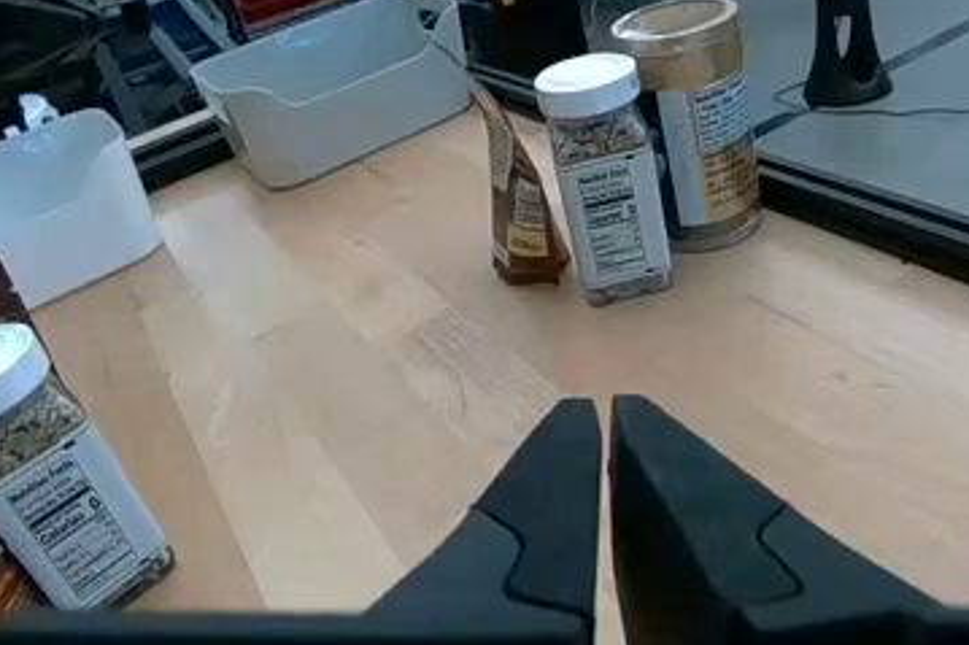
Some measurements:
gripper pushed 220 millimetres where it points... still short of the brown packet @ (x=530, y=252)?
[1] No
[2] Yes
[2] Yes
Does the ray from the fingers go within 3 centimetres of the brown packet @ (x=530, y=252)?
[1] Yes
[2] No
[2] No
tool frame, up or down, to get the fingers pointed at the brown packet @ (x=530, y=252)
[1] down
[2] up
[1] down
